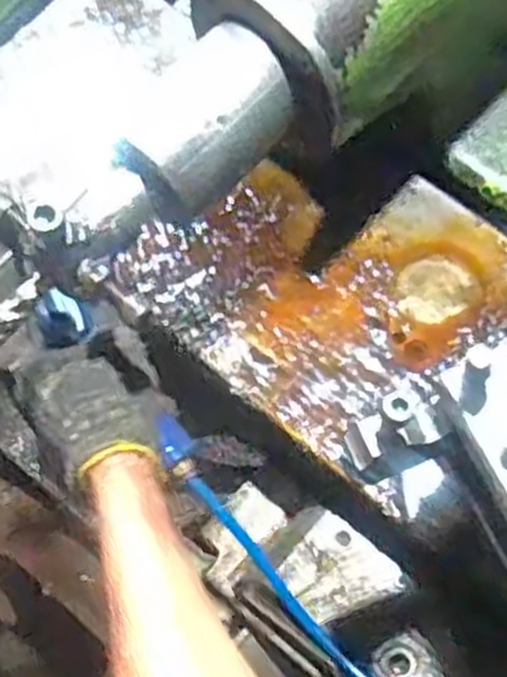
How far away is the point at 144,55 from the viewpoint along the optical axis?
2.533 ft

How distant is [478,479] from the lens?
0.42 m

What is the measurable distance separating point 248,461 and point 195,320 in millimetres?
123

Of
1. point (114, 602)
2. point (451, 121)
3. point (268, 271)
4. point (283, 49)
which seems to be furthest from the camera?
point (451, 121)

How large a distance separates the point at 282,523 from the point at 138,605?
0.21m

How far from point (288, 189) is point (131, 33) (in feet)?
0.64

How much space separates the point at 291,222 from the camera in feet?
2.20

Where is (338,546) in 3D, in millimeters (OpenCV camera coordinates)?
(59, 145, 597)

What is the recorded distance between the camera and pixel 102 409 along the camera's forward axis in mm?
529

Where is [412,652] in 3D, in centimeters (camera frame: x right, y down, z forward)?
(10.6, 21.0, 55.9)

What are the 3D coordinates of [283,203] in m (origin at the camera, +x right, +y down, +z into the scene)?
(0.024, -0.094, 0.677)

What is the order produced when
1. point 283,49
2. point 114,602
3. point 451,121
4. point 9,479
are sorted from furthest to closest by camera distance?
point 9,479
point 451,121
point 283,49
point 114,602

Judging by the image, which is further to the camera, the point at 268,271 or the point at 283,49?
the point at 268,271

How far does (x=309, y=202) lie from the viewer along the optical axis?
0.68m

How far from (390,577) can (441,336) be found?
0.17 metres

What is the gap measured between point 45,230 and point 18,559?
16.85 inches

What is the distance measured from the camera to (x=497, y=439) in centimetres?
40.6

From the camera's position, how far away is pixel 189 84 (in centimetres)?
77.1

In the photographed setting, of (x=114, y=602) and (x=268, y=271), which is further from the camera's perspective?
(x=268, y=271)

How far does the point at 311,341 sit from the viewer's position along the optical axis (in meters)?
0.62

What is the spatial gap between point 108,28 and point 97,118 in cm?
6.8

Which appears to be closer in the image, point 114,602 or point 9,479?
point 114,602

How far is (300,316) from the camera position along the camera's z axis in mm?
632
